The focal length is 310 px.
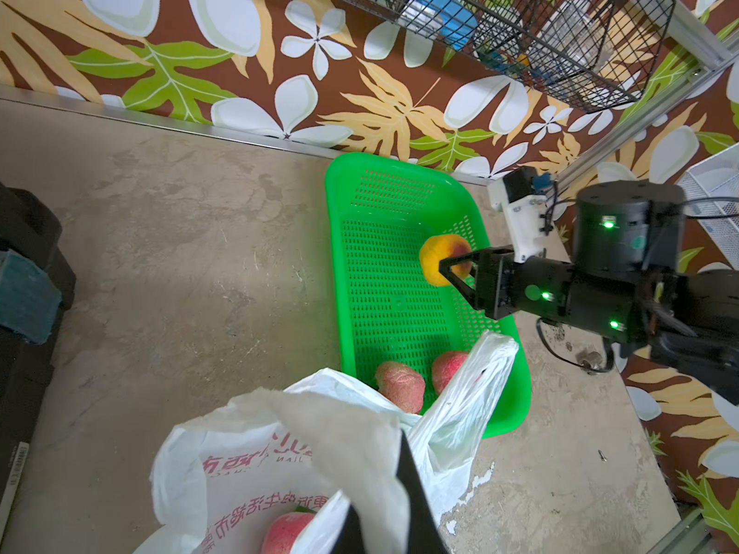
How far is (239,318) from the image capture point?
399 mm

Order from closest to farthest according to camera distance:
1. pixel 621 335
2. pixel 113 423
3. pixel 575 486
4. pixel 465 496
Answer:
pixel 621 335 < pixel 113 423 < pixel 465 496 < pixel 575 486

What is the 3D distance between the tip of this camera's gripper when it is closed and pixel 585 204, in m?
0.232

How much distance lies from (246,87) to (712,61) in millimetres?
832

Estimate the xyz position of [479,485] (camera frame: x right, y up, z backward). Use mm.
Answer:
(155, -274, -429)

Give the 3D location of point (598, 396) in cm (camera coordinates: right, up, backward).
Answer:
(46.3, -22.6, -59.6)

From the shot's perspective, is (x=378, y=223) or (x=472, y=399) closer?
(x=472, y=399)

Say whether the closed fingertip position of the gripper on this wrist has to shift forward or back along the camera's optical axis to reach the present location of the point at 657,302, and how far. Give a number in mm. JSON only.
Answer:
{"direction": "forward", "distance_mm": 121}

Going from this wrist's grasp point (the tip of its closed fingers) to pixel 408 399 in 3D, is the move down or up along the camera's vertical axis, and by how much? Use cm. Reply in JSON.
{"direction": "down", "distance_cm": 8.6}

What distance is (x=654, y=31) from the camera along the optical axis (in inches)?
19.02

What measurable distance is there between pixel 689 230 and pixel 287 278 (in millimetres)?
790

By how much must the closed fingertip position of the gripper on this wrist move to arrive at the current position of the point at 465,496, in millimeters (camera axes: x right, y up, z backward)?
(124, -229, -320)

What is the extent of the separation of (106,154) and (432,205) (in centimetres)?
46.3

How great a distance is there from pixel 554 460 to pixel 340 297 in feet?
1.479

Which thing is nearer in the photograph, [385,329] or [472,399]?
[472,399]

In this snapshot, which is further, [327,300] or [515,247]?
[327,300]

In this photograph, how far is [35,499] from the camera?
28.2 cm

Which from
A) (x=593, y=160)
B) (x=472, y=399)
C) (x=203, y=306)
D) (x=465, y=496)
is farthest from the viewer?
(x=593, y=160)

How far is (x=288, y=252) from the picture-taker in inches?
17.99

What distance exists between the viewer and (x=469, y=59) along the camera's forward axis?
1.595 ft

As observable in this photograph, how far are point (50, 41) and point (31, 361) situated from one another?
1.191 feet

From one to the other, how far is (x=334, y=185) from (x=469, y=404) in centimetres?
31.1

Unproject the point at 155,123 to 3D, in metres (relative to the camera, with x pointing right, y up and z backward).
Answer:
(-0.304, 0.206, -0.465)

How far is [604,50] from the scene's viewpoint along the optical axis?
19.71 inches

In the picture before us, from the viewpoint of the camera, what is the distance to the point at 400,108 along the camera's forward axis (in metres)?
0.550

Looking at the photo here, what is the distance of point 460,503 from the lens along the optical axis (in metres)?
0.409

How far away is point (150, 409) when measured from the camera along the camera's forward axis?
0.333 metres
